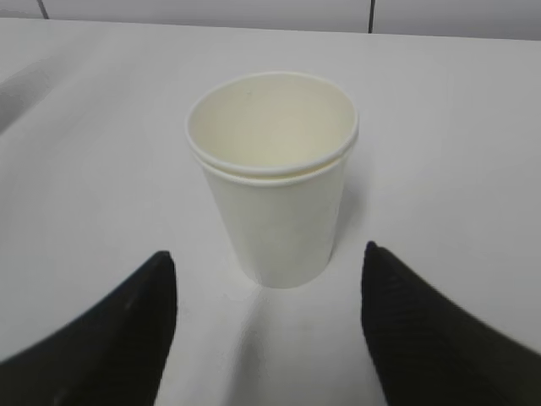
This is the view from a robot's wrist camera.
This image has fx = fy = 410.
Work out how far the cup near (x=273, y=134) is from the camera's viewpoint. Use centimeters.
~23.0cm
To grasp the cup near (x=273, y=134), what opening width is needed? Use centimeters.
~6.3cm
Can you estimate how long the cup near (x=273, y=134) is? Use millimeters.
~102mm
